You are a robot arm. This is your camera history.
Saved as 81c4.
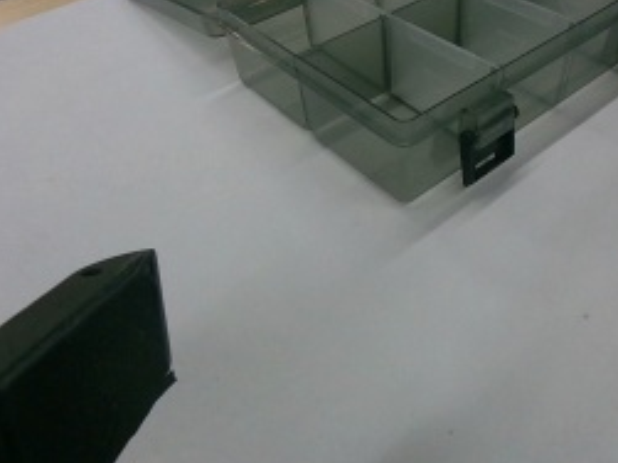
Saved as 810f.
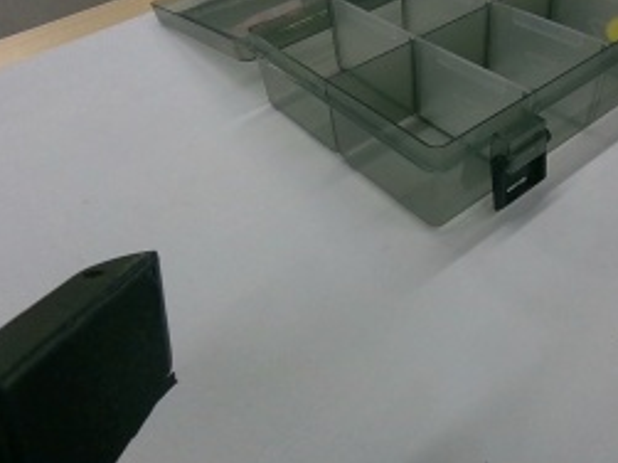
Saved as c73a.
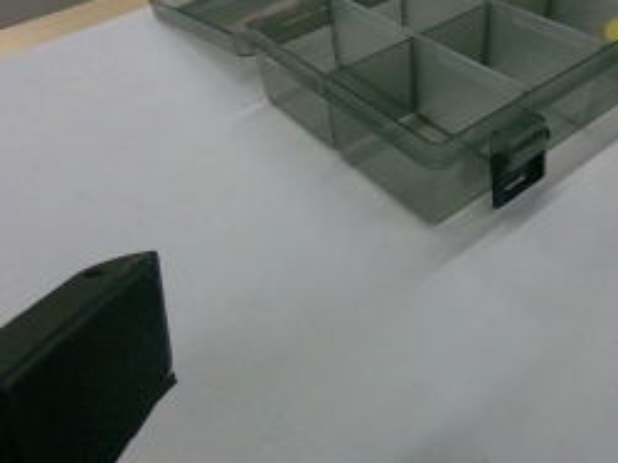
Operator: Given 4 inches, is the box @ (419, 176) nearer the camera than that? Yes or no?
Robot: No
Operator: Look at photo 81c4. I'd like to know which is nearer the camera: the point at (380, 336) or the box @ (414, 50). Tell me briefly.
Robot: The point at (380, 336) is closer to the camera.
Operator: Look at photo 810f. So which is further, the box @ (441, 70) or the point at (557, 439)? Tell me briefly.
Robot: The more distant is the box @ (441, 70).
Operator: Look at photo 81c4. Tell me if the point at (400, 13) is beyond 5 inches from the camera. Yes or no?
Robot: Yes
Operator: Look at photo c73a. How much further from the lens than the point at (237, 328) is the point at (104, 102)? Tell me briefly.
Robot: I'd say 4.5 inches.
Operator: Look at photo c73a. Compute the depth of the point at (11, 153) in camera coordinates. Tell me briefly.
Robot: Roughly 11.1 inches from the viewpoint.
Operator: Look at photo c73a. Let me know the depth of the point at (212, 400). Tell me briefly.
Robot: I'd say 6.8 inches.
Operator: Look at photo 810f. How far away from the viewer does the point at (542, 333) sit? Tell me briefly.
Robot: The point at (542, 333) sits about 6.7 inches away.
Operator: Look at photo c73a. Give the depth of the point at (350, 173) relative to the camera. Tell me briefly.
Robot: Roughly 9.4 inches from the viewpoint.
